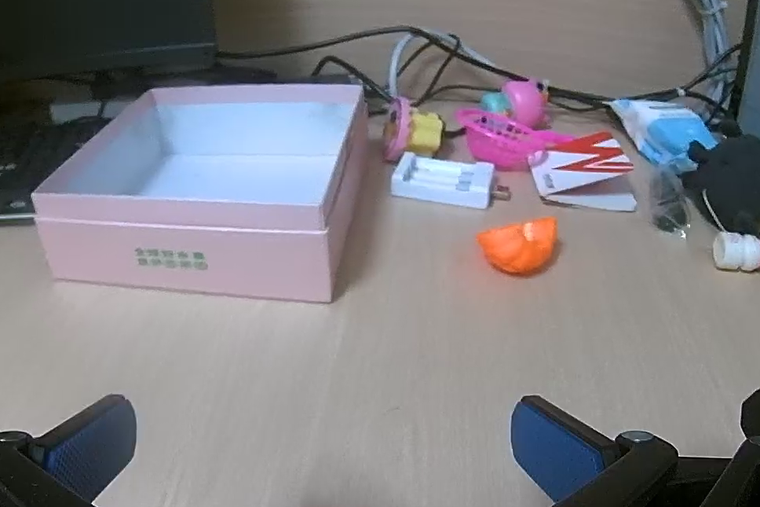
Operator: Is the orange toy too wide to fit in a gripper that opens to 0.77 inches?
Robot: yes
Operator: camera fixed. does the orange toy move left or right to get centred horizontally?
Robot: left
